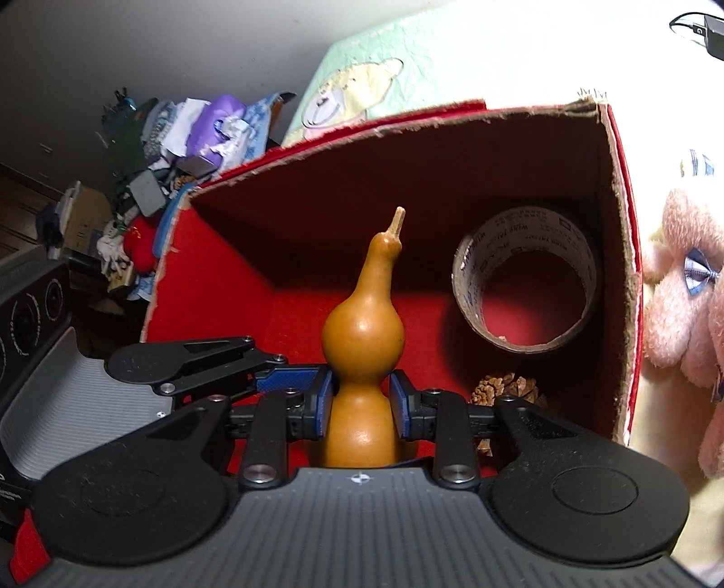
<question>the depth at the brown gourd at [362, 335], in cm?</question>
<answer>roughly 12.9 centimeters</answer>
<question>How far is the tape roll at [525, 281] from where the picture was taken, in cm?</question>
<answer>roughly 21.4 centimeters</answer>
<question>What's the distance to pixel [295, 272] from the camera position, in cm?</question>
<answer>roughly 33.8 centimeters</answer>
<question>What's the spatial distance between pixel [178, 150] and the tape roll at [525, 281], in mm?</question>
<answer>roughly 631 millimeters</answer>
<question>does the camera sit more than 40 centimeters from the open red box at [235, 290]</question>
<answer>no</answer>
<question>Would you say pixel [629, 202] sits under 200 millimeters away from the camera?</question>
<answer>yes</answer>
